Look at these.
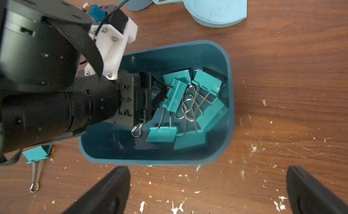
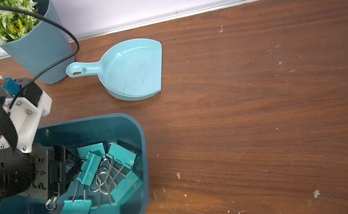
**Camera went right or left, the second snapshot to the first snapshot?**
left

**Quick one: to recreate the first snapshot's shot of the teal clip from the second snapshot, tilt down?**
yes

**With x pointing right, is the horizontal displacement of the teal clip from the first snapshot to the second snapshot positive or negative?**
negative

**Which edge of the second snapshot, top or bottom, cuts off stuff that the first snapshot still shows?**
bottom

